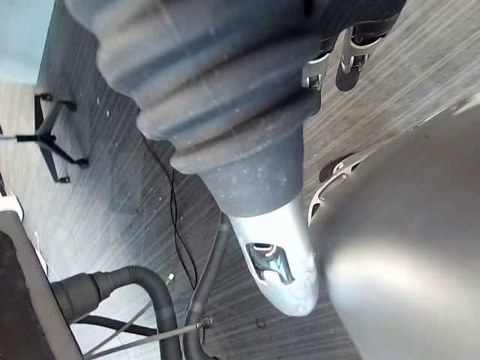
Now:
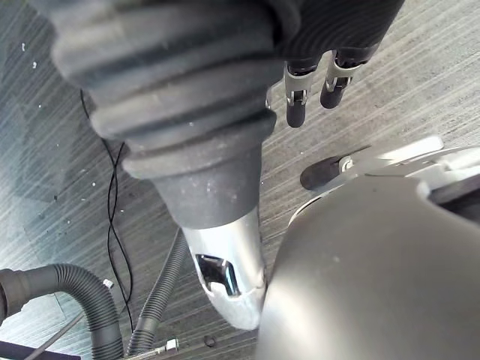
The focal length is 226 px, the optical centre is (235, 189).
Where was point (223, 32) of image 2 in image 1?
on the gripper
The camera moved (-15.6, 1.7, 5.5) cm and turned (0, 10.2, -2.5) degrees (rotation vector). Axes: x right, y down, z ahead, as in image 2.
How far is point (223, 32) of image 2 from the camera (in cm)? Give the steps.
Same point in image 1: it moves with the camera, so can't triangulate
Estimated depth ≈ 4.1 cm
